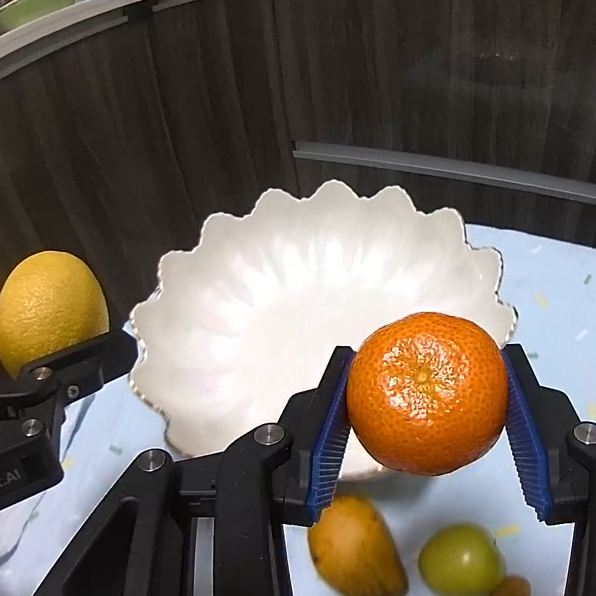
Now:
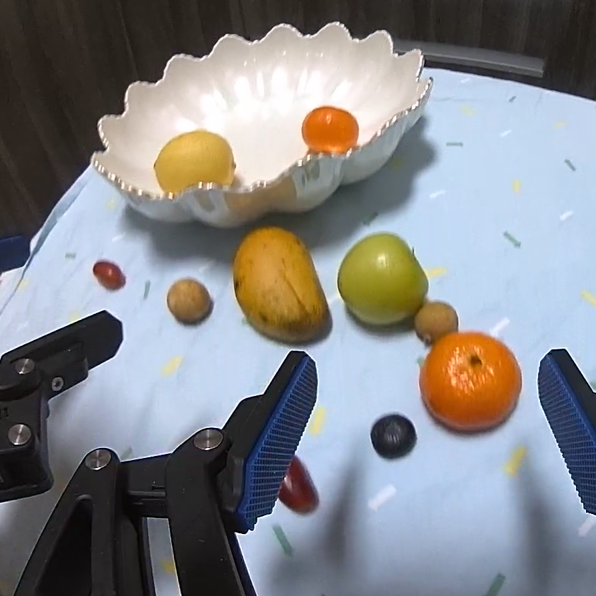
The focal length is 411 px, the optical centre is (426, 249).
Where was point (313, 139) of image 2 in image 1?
hidden
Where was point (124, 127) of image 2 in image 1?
[162, 310]
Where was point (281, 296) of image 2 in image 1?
[363, 579]
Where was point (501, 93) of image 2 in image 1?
[576, 269]
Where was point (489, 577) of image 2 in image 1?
out of view
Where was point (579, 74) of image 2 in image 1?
out of view
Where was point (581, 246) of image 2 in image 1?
out of view
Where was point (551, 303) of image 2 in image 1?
out of view
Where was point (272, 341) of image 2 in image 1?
out of view
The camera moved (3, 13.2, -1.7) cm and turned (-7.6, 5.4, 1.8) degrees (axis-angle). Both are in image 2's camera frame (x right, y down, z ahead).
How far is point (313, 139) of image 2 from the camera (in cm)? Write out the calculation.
In image 1: hidden, so can't triangulate
Depth ≈ 29.4 cm
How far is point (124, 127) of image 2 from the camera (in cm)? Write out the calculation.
In image 1: (162, 310)
Lens distortion: too large to triangulate
Depth ≈ 27.5 cm
